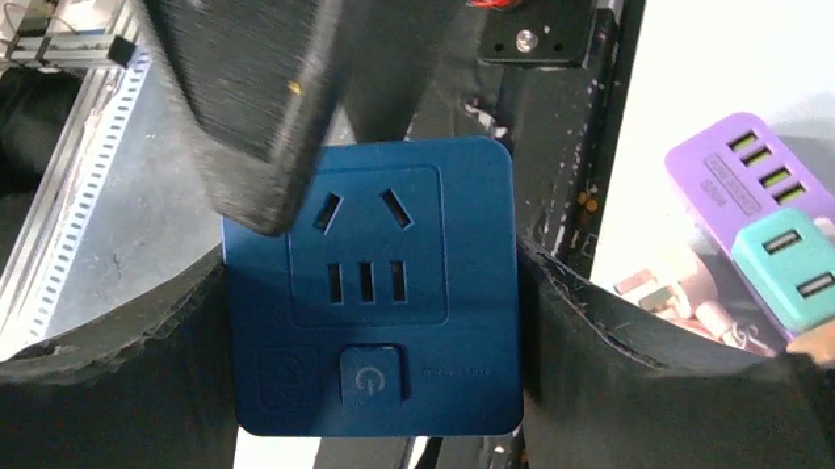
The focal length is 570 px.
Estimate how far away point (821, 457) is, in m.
0.043
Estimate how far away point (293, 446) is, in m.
0.371
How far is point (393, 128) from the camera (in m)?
0.174
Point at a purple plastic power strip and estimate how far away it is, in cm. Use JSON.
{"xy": [739, 170], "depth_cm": 26.4}
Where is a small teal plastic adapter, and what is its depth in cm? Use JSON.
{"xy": [802, 266], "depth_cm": 20.3}
